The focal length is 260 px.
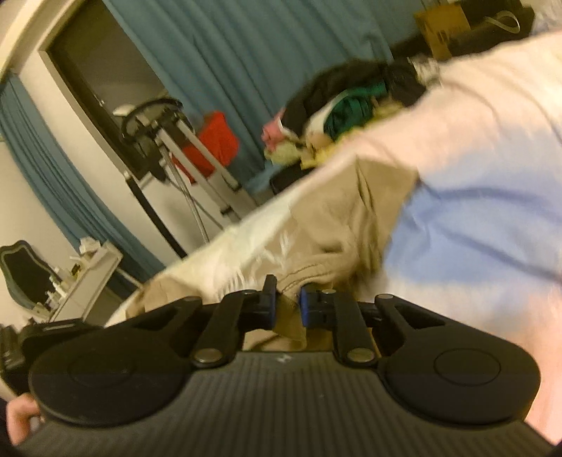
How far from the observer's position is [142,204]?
0.967 meters

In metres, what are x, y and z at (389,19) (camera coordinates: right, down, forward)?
(0.572, -1.100, 1.053)

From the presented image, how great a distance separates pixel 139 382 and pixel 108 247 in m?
1.776

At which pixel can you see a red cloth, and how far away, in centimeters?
[211, 141], 101.1 centimeters

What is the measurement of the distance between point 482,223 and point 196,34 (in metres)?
1.454

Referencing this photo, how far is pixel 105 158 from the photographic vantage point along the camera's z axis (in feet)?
4.492

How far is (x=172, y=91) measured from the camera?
1119 mm

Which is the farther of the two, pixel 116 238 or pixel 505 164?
pixel 116 238

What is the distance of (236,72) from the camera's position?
116.6 centimetres

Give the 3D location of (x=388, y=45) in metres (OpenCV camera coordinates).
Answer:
(0.555, -0.935, 1.109)

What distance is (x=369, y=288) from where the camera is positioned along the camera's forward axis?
0.215m

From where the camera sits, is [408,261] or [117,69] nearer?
[408,261]

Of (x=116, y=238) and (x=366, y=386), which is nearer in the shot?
(x=366, y=386)

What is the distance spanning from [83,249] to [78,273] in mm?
178

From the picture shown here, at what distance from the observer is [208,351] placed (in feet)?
0.188

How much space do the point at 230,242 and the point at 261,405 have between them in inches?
16.56

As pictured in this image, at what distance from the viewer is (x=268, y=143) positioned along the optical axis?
1.164m

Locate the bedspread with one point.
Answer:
(474,218)

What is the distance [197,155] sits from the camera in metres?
1.057
